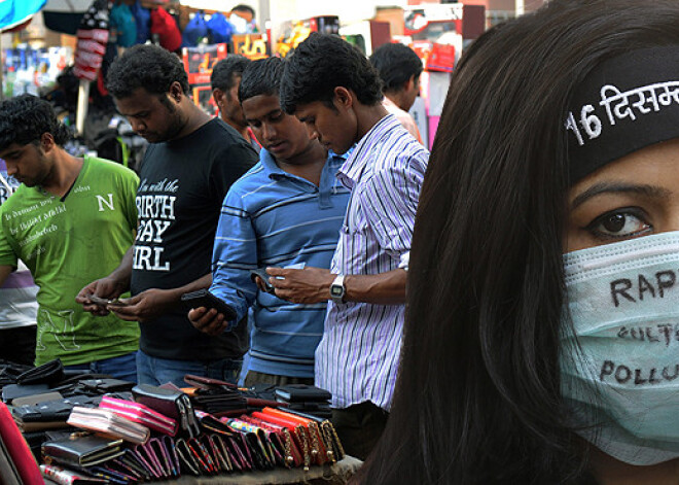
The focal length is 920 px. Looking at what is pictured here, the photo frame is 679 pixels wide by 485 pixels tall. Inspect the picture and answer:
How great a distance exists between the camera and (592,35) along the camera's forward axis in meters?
0.75

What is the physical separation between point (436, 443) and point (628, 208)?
26 cm

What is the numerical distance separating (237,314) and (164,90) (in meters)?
1.20

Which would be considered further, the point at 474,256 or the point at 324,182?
the point at 324,182

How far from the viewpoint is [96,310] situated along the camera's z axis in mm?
3781

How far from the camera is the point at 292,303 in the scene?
9.84 ft

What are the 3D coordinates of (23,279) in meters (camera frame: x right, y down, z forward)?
(-1.55, 0.18, 4.50)

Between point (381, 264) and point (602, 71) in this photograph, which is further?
point (381, 264)

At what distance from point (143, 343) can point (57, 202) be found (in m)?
0.84

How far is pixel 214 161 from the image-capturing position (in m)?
3.56

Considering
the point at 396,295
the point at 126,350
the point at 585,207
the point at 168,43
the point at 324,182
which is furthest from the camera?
the point at 168,43

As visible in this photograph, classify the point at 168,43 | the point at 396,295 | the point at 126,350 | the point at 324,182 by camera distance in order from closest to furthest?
the point at 396,295
the point at 324,182
the point at 126,350
the point at 168,43

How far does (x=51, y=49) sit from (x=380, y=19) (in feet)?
11.7

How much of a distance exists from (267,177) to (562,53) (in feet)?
8.09

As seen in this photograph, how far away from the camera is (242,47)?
299 inches

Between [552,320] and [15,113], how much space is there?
3.94 metres

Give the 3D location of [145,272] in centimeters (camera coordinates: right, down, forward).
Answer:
(-77, 12, 362)

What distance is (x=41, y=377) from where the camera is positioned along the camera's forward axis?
323cm

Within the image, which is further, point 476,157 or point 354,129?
point 354,129

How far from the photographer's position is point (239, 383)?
140 inches

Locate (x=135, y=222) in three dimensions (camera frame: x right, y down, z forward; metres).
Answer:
(-0.94, -0.09, 4.21)

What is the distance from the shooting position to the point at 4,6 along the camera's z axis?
4875mm

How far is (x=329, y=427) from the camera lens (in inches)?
102
